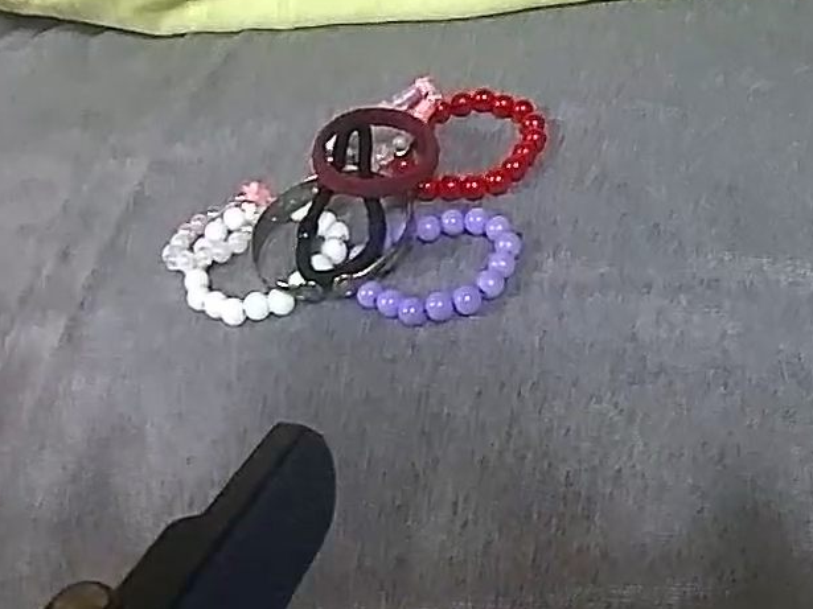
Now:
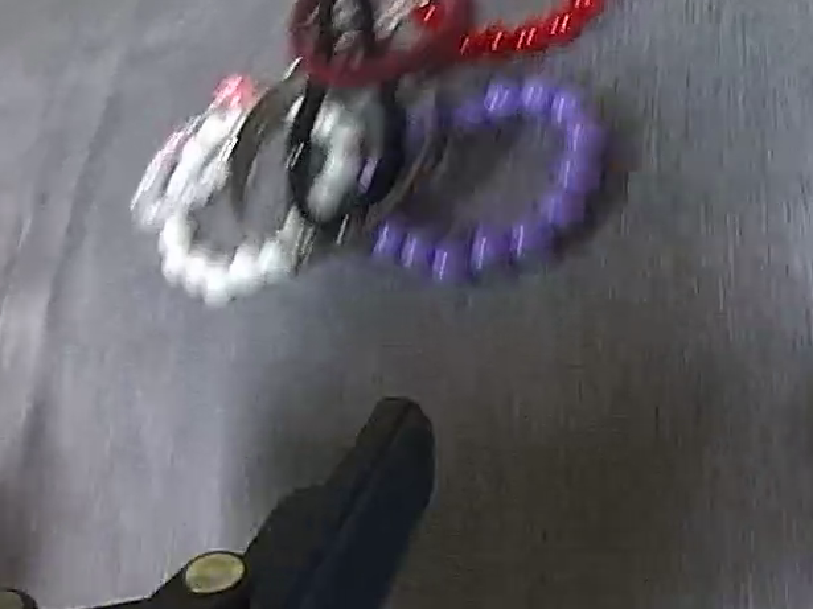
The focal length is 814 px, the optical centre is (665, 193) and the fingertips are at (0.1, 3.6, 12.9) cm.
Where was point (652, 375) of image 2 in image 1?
[540, 389]
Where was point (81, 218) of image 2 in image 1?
[102, 270]
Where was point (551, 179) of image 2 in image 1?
[484, 268]
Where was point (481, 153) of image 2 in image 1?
[436, 250]
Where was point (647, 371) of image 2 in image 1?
[537, 387]
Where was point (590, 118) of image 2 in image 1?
[512, 235]
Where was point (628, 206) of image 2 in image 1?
[531, 289]
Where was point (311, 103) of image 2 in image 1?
[317, 206]
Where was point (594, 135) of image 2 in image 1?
[514, 245]
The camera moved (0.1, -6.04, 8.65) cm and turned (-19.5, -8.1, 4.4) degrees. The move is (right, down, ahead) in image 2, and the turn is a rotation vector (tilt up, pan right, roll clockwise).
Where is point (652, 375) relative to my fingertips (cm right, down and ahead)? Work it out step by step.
In image 1: (540, 389)
Lens distortion: small
Corrected for the turn = (540, 389) rotated by (19.5, 8.1, -4.4) degrees = (663, 112)
Parallax in y = 112 - 375 = -263 px
Pixels from centre = 112 - 193 = -81 px
Depth = (focal length · move down - pixels from centre · move ahead) / parallax = (814 · (-6.04) - (-81) · 8.65) / (-263) = (-4916.56 - (-700.65)) / (-263) = -4215.91 / (-263) = 16.0 cm
Right of the camera = (x - centre x) · depth / focal length = (652 - 665) · 16.0 / 814 = -0.3 cm
Down from the camera = (y - centre y) · depth / focal length = (375 - 193) · 16.0 / 814 = 3.6 cm
Offset = (right, down, depth) - fingertips = (-0.3, 3.6, 16.0) - (0.1, 3.6, 12.9) = (-0.4, 0.0, 3.1) cm
Between the fingers? no
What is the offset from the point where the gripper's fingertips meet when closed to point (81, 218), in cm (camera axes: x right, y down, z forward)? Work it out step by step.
In image 1: (102, 270)
Lens distortion: too large to triangulate
Depth ≈ 21.8 cm
Right of the camera ≈ -19.3 cm
Down from the camera ≈ 0.8 cm
Offset = (right, down, depth) - fingertips = (-19.3, 0.8, 21.8) - (0.1, 3.6, 12.9) = (-19.4, -2.8, 8.9) cm
Between the fingers? no
